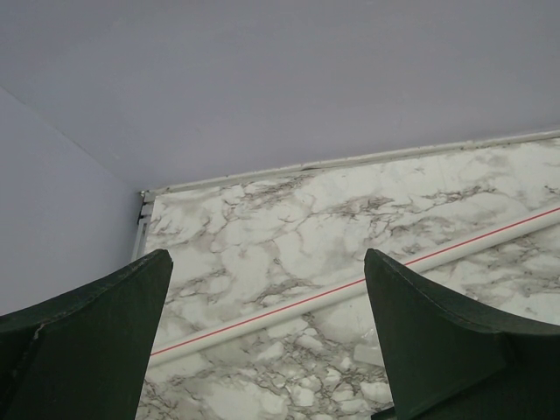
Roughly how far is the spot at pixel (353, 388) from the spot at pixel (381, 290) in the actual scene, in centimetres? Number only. 36.4
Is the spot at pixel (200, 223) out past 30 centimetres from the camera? Yes.
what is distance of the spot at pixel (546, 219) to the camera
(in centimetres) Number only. 44.3
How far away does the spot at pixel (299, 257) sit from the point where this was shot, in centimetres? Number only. 52.8
